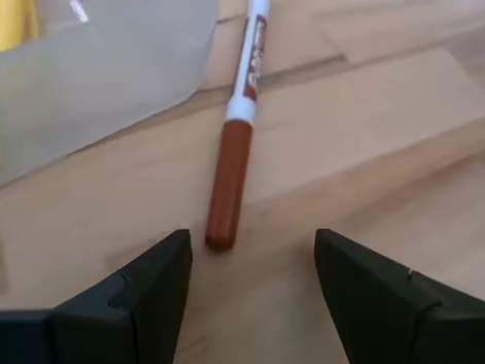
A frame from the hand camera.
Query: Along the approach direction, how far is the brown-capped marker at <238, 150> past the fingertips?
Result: 0.7 inches
